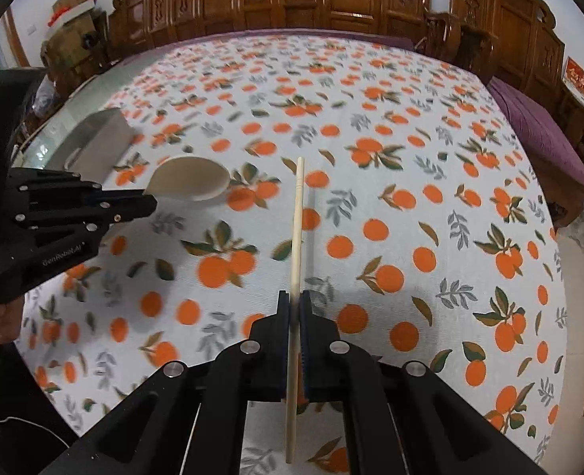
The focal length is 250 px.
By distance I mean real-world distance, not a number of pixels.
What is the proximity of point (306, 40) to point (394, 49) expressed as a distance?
0.209 metres

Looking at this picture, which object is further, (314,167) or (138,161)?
(138,161)

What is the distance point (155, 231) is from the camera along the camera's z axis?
0.647ft

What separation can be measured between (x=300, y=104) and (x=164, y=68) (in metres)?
0.438

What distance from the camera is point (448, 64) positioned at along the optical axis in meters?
0.391

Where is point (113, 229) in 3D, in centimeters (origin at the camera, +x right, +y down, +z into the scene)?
(-18.3, -0.9, 20.3)

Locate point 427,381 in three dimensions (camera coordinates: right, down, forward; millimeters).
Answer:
(43, 46, 59)

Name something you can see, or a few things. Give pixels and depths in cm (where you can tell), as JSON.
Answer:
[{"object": "purple cushion", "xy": [534, 129]}, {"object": "tray", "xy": [96, 138], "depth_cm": 20.9}, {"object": "pale wooden chopstick", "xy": [297, 225]}]

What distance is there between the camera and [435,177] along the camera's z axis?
20.9 cm

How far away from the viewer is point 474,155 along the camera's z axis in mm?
226

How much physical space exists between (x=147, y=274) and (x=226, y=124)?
0.193 m

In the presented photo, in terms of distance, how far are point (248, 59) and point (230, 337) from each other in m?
0.475

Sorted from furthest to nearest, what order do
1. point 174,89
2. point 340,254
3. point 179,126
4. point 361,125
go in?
point 174,89
point 179,126
point 361,125
point 340,254

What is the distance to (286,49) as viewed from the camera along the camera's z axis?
401 mm

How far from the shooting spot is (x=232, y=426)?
47 mm

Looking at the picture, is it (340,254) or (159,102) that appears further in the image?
(159,102)

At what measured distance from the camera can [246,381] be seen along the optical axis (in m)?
0.069

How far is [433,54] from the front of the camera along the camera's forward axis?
0.520 metres
